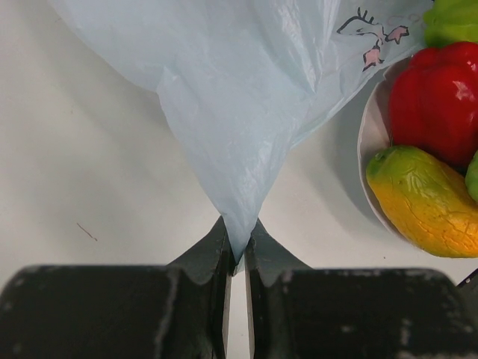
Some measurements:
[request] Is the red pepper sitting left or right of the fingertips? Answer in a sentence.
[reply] Aligning the TCP with the red pepper requires a shift to the right.
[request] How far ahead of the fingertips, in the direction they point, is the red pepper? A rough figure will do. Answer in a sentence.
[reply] The red pepper lies ahead of the gripper tips, along the gripper axis, by 93 millimeters.
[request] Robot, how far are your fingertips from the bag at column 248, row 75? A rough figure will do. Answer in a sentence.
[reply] From the end effector fingertips to the bag it is 85 millimeters.
